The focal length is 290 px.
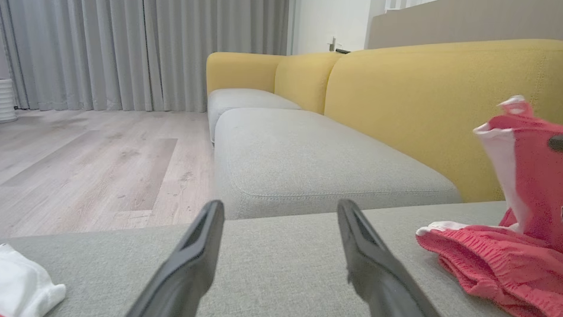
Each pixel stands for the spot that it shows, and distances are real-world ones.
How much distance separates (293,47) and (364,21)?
5.210ft

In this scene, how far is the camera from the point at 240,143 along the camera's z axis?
867 mm

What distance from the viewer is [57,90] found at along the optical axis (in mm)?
3149

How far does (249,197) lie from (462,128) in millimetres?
596

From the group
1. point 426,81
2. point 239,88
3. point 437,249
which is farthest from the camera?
point 239,88

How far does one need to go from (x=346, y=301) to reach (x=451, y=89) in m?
0.778

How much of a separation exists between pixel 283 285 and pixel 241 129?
0.815 meters

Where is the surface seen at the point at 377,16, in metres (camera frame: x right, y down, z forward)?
(0.562, -0.824, 1.757)

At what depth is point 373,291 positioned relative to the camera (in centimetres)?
7.6

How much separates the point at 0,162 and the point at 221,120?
1.347 meters

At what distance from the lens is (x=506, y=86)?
670mm

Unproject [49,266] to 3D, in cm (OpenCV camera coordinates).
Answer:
(-23.2, 10.7, 27.2)

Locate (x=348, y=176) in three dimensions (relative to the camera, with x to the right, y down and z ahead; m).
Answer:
(0.149, 0.042, 0.649)

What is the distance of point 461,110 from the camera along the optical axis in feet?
2.546

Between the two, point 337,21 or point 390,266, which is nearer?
point 390,266

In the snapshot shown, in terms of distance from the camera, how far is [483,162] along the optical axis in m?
0.704

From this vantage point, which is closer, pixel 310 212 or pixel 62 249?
pixel 62 249

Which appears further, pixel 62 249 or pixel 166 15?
pixel 166 15

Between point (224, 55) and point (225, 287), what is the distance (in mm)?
2808

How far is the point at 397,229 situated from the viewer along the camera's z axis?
374 mm

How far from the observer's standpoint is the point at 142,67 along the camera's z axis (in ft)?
10.857

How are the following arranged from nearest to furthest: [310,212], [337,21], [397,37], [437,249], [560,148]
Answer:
[560,148]
[437,249]
[310,212]
[397,37]
[337,21]

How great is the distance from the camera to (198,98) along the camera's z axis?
3545 mm
